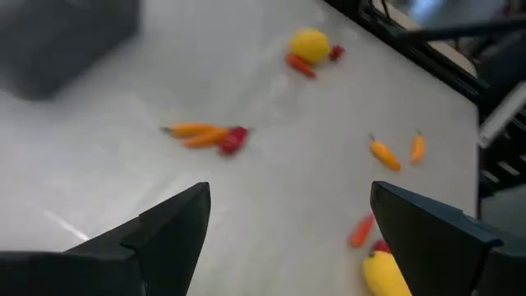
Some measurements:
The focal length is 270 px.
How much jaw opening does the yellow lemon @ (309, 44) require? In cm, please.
6 cm
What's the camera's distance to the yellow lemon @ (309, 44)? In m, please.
0.41 m
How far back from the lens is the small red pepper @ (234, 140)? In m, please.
0.31 m
